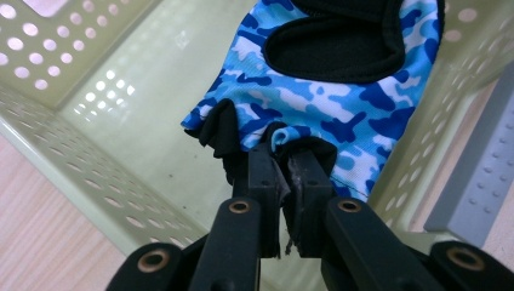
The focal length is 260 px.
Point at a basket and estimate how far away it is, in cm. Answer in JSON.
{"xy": [112, 63], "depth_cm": 23.6}
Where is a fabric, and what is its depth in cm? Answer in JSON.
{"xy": [348, 112], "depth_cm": 8.0}
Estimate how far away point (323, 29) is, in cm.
9.5
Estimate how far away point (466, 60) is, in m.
0.163
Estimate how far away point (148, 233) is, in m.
0.110
